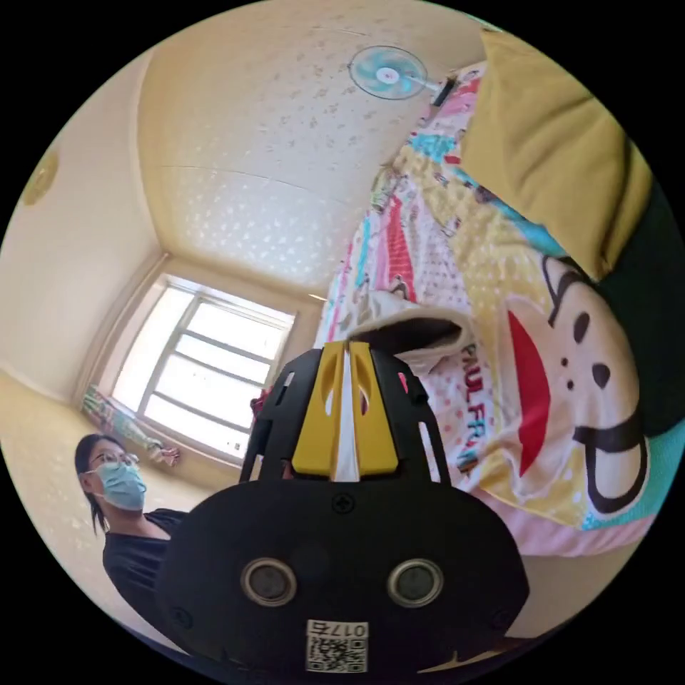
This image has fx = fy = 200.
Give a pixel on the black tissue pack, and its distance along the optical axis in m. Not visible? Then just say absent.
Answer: absent
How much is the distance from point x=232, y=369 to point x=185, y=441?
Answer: 0.93 m
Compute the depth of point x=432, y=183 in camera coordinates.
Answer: 0.43 m
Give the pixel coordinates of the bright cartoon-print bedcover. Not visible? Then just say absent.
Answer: x=499, y=300
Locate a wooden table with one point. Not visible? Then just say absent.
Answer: absent
